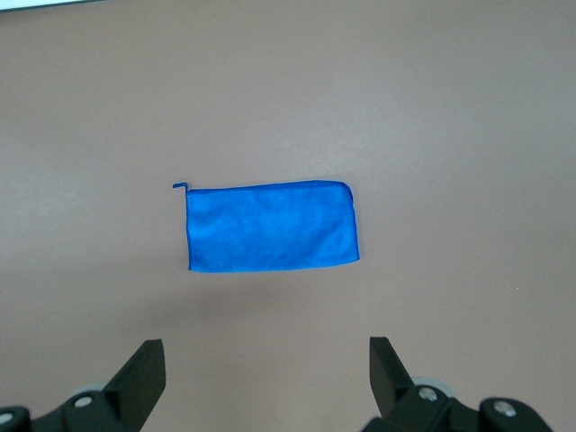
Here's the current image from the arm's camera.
Point column 57, row 130 lies at roughly sixty-two centimetres from the camera.
The distance separating point column 242, row 314 and point column 192, row 31 is roughly fifty-one centimetres.
The z-distance from the camera to point column 192, row 31 is sixty-one centimetres.
The scene depth at point column 73, row 225 is sixty-three centimetres.
The camera is separated from point column 399, row 110 by sixty-one centimetres.
Point column 154, row 224 has a depth from the camera of sixty-three centimetres.
